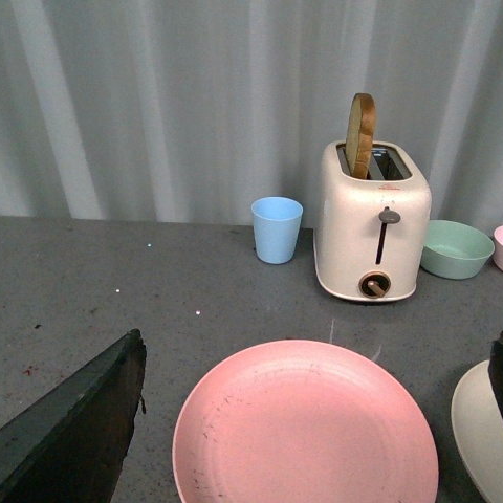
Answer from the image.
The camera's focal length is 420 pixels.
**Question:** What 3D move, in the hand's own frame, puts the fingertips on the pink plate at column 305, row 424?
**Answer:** 1.7 cm right, 26.9 cm down, 18.8 cm forward

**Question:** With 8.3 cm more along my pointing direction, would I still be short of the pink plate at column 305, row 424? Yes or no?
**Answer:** yes

